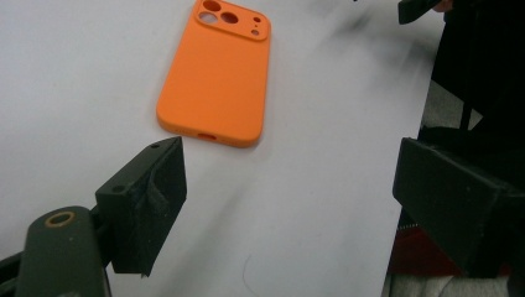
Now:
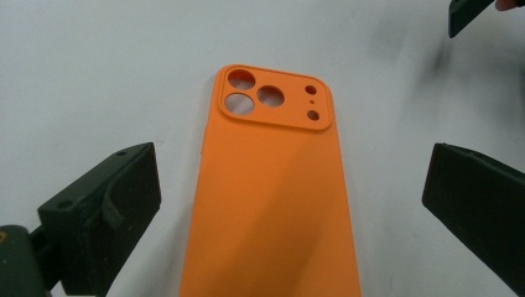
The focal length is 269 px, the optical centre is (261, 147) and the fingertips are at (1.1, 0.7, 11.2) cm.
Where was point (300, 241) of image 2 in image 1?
[233, 87]
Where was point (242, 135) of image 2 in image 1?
[207, 33]
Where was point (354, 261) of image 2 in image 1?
[263, 101]
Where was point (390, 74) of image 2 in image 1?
[318, 25]
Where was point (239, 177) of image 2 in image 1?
[202, 53]
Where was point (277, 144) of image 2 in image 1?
[229, 42]
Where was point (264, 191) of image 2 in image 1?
[217, 62]
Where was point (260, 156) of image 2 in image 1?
[217, 45]
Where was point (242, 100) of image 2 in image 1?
[210, 17]
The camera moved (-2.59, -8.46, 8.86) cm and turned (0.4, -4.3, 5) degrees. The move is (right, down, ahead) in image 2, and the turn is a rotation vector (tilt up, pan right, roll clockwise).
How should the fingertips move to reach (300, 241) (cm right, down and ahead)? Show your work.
In image 1: (233, 87)
Lens distortion: small
Corrected for the turn = (233, 87) rotated by (-0.4, 4.3, -5) degrees = (248, 91)
Shift in y = 91 − 241 = -150 px
Pixels from centre = 91 − 147 = -56 px
Depth = (focal length × move down − pixels from centre × move ahead) / shift = (269 × (-8.46) − (-56) × 8.86) / (-150) = (-2275.74 − (-496.16)) / (-150) = -1779.58 / (-150) = 11.9 cm
Right of the camera = (x − centre x) × depth / focal length = (300 − 261) × 11.9 / 269 = 1.7 cm
Down from the camera = (y − centre y) × depth / focal length = (241 − 147) × 11.9 / 269 = 4.2 cm
From the fingertips = (right, down, depth) − fingertips = (1.7, 4.2, 11.9) − (1.1, 0.7, 11.2) = (0.6, 3.5, 0.7) cm
Between the fingers? no
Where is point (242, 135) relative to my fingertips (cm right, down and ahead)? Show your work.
In image 1: (207, 33)
Lens distortion: small
Corrected for the turn = (207, 33) rotated by (-0.4, 4.3, -5) degrees = (218, 41)
Shift in y = 41 − 135 = -94 px
Pixels from centre = 41 − 147 = -106 px
Depth = (focal length × move down − pixels from centre × move ahead) / shift = (269 × (-8.46) − (-106) × 8.86) / (-94) = (-2275.74 − (-939.16)) / (-94) = -1336.58 / (-94) = 14.2 cm
Right of the camera = (x − centre x) × depth / focal length = (242 − 261) × 14.2 / 269 = -1.0 cm
Down from the camera = (y − centre y) × depth / focal length = (135 − 147) × 14.2 / 269 = -0.6 cm
From the fingertips = (right, down, depth) − fingertips = (-1.0, -0.6, 14.2) − (1.1, 0.7, 11.2) = (-2.1, -1.3, 3.0) cm
Between the fingers? no
